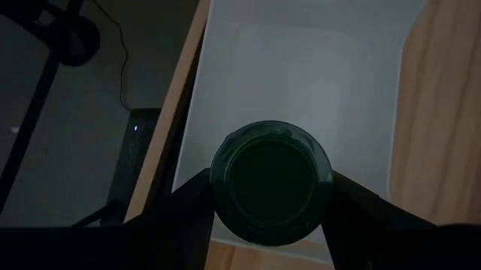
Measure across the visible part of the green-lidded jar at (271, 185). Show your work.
Physical span ≈ 4.3 cm
Endpoints: (271, 121), (271, 245)
Apparent span = 245 − 121 = 124 px
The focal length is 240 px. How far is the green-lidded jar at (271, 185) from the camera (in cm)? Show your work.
Depth = focal length × physical span ÷ apparent span = 240 × 4.3 ÷ 124 = 8.3 cm
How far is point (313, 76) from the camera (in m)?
0.23
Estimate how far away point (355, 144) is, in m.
0.22
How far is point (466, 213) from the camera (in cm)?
20.6
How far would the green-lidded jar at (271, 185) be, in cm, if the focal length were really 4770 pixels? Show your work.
Depth = focal length × physical span ÷ apparent span = 4770 × 4.3 ÷ 124 = 165.4 cm
